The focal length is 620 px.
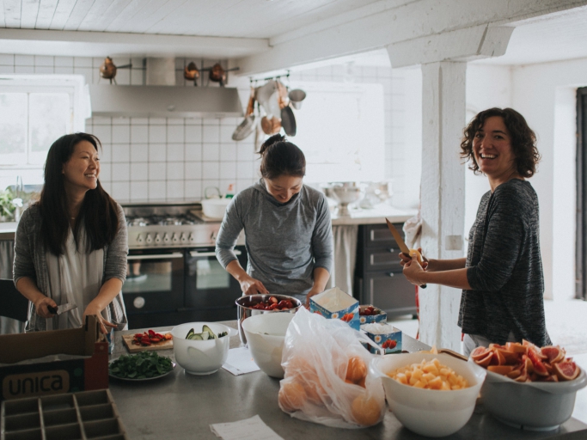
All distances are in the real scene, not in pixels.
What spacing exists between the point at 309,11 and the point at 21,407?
2.56 meters

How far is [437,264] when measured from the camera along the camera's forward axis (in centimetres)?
231

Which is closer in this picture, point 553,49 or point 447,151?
point 447,151

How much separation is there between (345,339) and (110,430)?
2.03 ft

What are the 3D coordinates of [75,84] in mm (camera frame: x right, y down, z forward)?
(-1721, -1067, 4862)

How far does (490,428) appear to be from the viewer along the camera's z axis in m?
1.48

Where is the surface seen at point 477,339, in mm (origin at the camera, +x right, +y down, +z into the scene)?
(611, 398, 2049)

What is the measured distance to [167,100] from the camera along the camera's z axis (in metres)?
4.50

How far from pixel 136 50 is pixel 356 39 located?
1756 millimetres

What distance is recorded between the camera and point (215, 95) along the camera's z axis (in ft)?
15.1

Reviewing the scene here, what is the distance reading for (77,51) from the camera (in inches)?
174

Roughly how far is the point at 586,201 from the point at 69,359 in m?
5.04

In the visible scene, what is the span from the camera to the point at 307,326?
163 cm

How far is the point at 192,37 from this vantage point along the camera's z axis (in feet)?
13.6

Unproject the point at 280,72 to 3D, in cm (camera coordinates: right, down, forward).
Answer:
(-10, -111, 465)

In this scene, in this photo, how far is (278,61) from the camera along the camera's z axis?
4.21 meters

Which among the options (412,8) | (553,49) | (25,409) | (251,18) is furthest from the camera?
(553,49)

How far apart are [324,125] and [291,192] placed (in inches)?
127

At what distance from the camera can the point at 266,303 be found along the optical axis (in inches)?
81.0

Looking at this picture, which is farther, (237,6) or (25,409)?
(237,6)

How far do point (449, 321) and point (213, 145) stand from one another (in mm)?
2671

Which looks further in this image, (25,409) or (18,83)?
(18,83)

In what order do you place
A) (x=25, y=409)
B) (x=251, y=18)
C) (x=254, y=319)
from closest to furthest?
(x=25, y=409) < (x=254, y=319) < (x=251, y=18)
